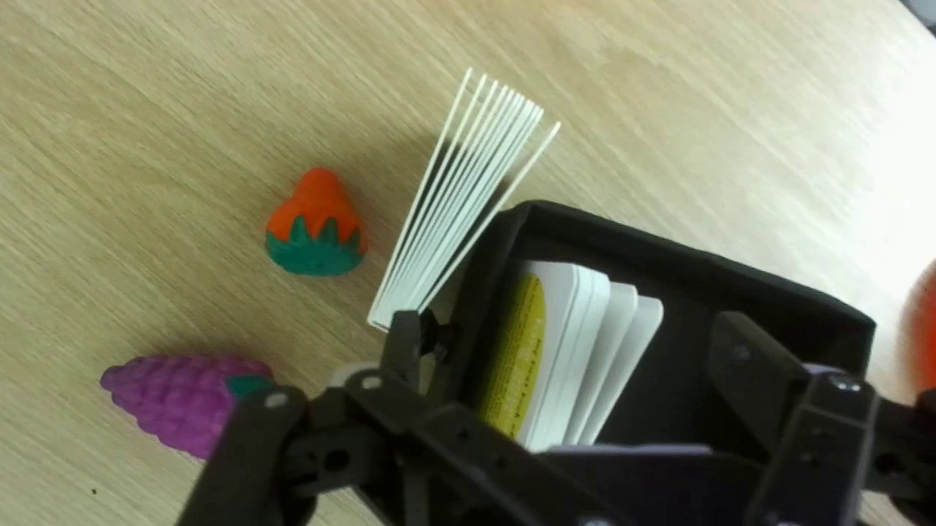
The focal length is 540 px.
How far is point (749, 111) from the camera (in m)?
0.290
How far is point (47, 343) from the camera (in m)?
0.252
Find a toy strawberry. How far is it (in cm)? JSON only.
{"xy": [316, 226], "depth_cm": 22.0}
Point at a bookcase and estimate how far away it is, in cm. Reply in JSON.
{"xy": [695, 267], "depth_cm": 24.0}
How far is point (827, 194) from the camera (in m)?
0.297
